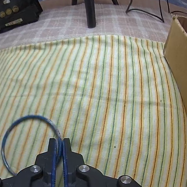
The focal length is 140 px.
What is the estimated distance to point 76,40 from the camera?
0.641ft

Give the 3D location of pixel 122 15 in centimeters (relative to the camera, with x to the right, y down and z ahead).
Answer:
(7.0, -16.2, 24.8)

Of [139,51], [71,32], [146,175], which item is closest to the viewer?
[146,175]

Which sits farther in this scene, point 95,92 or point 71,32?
point 71,32

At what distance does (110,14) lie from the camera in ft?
0.83

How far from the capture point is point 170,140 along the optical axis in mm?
115

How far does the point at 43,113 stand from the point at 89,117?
50mm

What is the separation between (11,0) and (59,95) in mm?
267

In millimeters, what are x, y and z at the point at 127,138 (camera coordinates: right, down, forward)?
(33, 40, 119)

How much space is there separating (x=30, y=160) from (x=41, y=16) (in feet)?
1.02

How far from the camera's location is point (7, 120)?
0.434ft

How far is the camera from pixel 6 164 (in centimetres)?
10.3

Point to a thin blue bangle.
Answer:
(27, 119)

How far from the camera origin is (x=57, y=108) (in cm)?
13.8

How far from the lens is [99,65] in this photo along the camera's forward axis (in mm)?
167

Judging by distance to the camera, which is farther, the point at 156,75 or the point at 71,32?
the point at 71,32

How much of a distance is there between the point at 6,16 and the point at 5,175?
32.9cm

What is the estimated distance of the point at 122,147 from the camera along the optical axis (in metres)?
0.11
